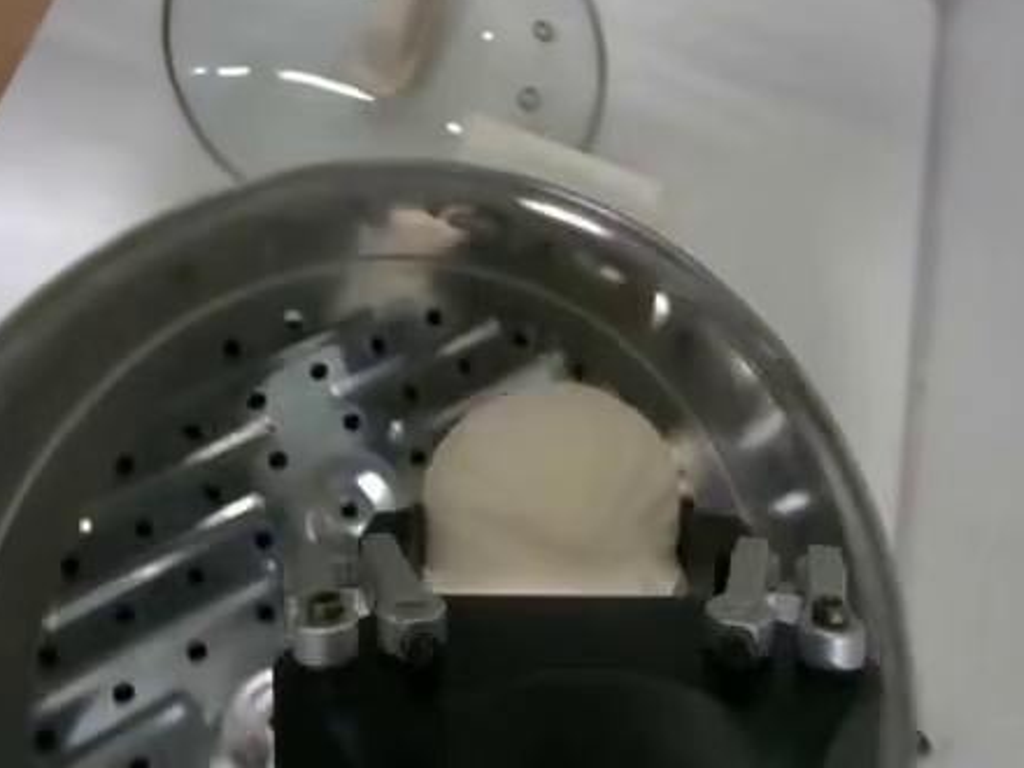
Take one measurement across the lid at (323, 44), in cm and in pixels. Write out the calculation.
Actual size ≈ 28.4 cm
Edges: (166, 44), (601, 44)
Apparent size = 601 − 166 = 435 px
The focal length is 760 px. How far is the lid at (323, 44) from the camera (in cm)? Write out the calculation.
Distance = focal length × actual size / apparent size = 760 × 28.4 / 435 = 49.6 cm
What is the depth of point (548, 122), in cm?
50.6
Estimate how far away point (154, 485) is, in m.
0.265
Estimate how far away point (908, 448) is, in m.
0.509
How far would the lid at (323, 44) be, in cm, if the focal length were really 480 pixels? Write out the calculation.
Distance = focal length × actual size / apparent size = 480 × 28.4 / 435 = 31.3 cm
